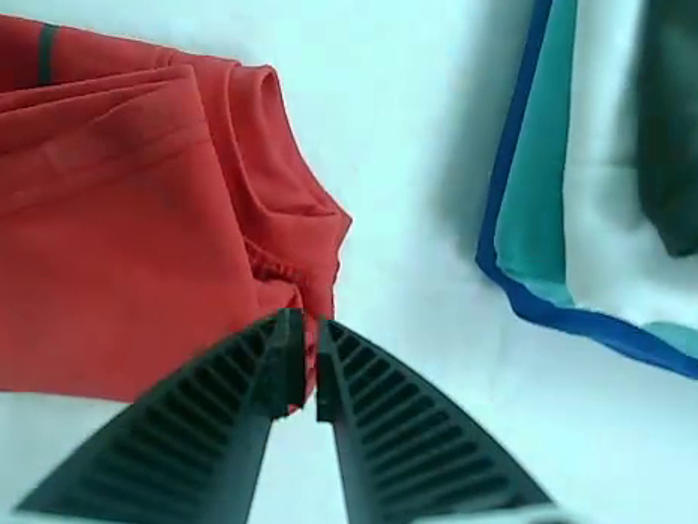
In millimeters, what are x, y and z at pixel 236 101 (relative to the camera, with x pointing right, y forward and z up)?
(-33, 199, 48)

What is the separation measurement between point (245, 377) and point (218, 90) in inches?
4.37

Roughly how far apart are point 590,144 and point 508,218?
3.0 cm

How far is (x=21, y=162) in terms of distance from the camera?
7.26 inches

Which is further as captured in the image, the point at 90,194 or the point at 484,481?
the point at 90,194

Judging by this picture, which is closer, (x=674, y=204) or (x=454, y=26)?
(x=674, y=204)

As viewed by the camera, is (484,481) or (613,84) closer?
(484,481)

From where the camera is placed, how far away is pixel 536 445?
0.233 metres

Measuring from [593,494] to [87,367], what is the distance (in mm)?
171

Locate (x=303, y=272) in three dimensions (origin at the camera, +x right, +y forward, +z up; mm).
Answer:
(-14, 204, -3)

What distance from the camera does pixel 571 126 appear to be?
7.20 inches

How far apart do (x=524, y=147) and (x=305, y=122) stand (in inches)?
2.76

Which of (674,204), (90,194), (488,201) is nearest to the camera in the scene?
(674,204)

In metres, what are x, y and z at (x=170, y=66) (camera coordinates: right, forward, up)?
(-0.050, 0.187, 0.055)

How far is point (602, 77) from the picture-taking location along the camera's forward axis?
178 millimetres

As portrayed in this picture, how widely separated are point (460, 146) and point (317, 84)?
52 mm

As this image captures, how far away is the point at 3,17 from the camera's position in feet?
0.635

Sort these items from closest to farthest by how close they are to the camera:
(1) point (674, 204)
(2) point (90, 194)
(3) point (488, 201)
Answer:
(1) point (674, 204) → (2) point (90, 194) → (3) point (488, 201)

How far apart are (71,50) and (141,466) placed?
0.144 m

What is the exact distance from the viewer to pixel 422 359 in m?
0.227

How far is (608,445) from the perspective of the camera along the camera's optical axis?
0.236 m

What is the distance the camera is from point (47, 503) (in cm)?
8.3

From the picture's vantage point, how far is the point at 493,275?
0.703 ft
